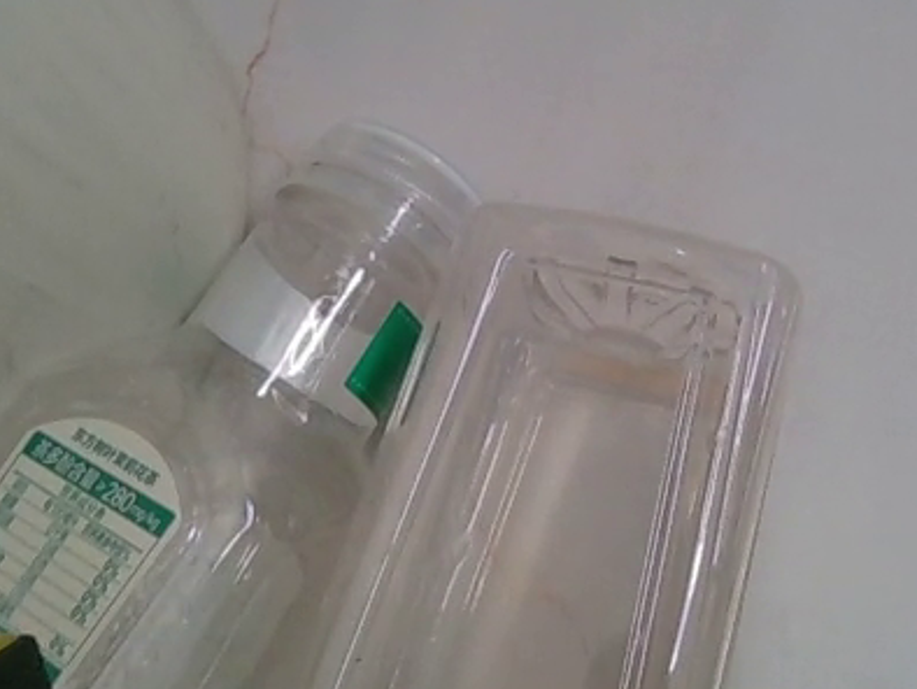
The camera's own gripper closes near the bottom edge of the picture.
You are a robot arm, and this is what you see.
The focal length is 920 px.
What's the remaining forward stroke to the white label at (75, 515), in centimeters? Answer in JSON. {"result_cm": 4.0}
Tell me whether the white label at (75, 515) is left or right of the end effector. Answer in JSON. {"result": "left"}
